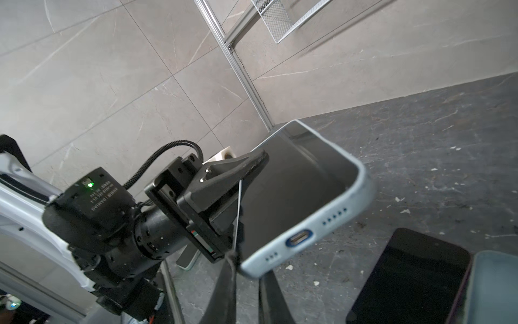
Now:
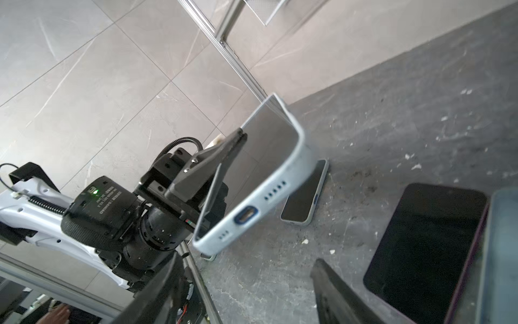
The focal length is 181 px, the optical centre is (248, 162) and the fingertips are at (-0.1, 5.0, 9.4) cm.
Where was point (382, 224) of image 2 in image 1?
[369, 263]
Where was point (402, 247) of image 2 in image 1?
[387, 290]
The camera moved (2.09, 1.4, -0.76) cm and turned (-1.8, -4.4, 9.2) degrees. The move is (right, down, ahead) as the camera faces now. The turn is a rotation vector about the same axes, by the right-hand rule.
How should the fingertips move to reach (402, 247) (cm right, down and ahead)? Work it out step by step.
In image 1: (387, 290)
Lens distortion: small
Corrected for the turn = (387, 290) rotated by (1.8, 4.4, -9.2) degrees = (427, 264)
Parallax in x = 427 - 402 = 25 px
Pixels from centre = 427 - 248 = 179 px
Depth = (focal length · move right - pixels from centre · move ahead) / parallax = (181 · 2.09 - 179 · (-0.76)) / 25 = (378.29 - (-136.04)) / 25 = 514.33 / 25 = 20.6 cm
Right of the camera ≈ 17.6 cm
Down from the camera ≈ 9.0 cm
From the fingertips = (right, down, depth) - fingertips = (17.6, 9.0, 20.6) - (-0.1, 5.0, 9.4) = (17.7, 4.0, 11.2) cm
Is that point where the fingertips would close? no
